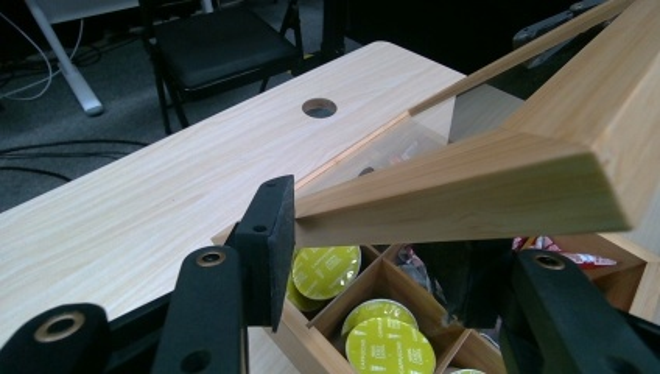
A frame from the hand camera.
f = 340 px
Estimate the distance from the camera to the spot at (262,173). In centimeters, please. Around 39.0 centimeters
From where the camera stands, is the spot at (302,172) or the spot at (276,100) closer? The spot at (302,172)
What is the distance between the spot at (108,24) and the spot at (302,172), measured point to point, in centimeters? Around 202.3 centimeters
Where along the depth axis is the spot at (628,295), counting from the camera, in centimeters? Around 23.2 centimeters
Give the depth of the spot at (249,22) relative to the camera. In centimeters, please. Around 114.7 centimeters
